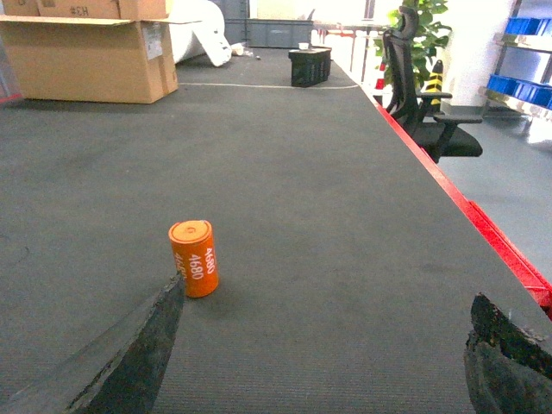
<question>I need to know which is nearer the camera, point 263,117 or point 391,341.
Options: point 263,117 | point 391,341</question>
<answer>point 391,341</answer>
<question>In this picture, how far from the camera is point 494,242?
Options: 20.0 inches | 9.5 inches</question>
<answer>20.0 inches</answer>
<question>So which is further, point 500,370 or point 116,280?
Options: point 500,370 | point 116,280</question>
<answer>point 116,280</answer>
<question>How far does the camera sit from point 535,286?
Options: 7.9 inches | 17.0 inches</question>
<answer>17.0 inches</answer>
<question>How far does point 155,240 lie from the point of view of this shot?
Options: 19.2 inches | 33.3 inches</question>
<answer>19.2 inches</answer>
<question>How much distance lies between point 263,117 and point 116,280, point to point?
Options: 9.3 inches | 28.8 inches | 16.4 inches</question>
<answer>28.8 inches</answer>
